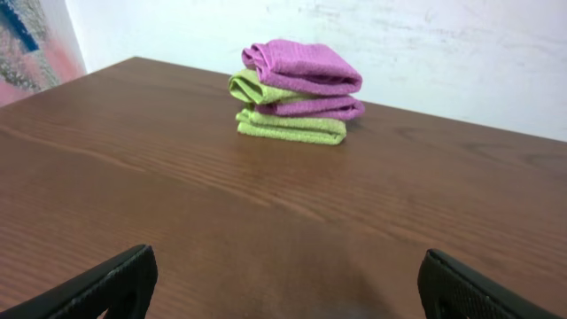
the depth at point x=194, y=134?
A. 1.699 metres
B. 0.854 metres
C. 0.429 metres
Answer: C
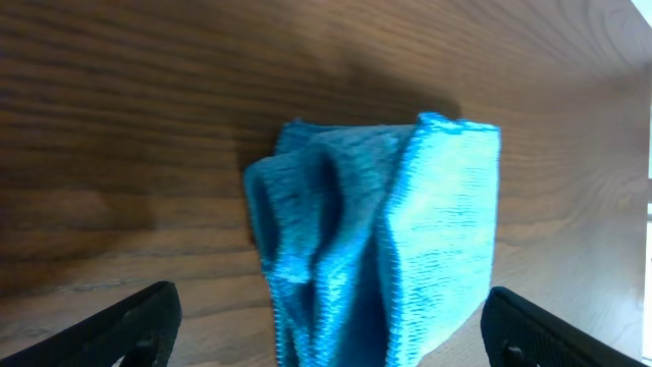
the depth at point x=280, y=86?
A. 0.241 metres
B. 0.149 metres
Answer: B
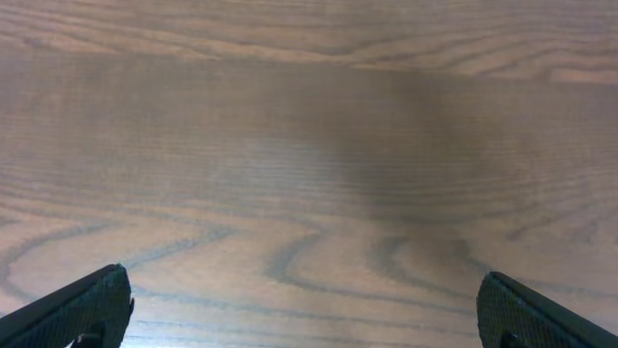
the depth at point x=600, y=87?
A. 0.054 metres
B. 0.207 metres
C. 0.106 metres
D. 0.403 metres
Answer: D
